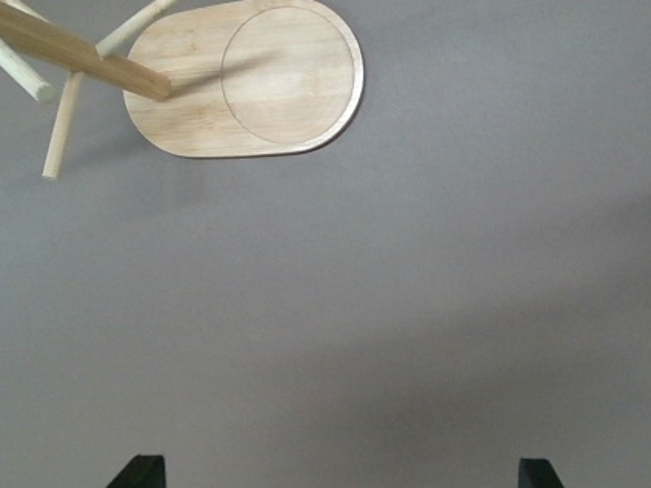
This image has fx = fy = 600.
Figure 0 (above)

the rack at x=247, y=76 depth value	0.53 metres.
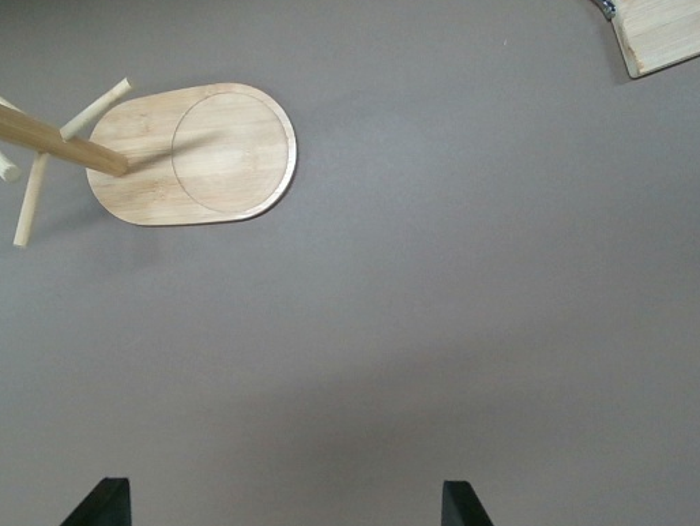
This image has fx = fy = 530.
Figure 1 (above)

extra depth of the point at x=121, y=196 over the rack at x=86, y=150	0.08 metres.
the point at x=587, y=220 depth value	0.53 metres.
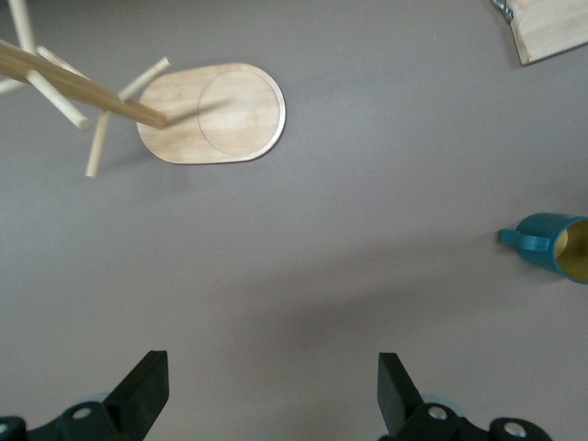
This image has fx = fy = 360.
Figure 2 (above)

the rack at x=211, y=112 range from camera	0.51 metres.
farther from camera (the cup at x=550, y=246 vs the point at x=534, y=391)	The point at x=534, y=391.
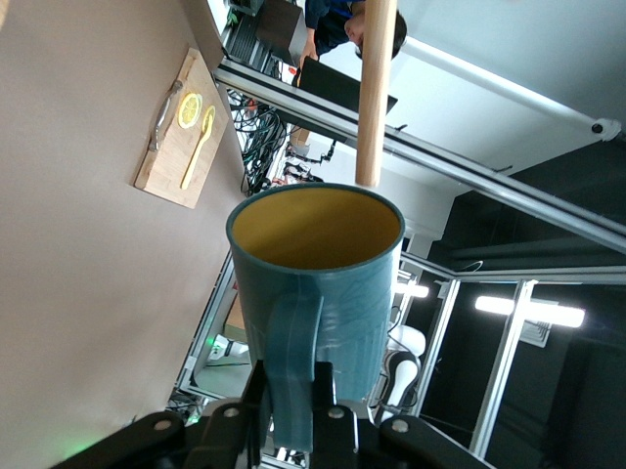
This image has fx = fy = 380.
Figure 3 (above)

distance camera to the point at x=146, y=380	1.21 metres.
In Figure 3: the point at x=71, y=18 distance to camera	0.34 metres.
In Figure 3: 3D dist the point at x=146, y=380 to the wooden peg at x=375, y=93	1.30 metres.
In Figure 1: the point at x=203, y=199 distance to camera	0.53 metres.
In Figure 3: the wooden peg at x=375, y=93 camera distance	0.15 metres.
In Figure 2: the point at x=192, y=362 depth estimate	0.56 metres.
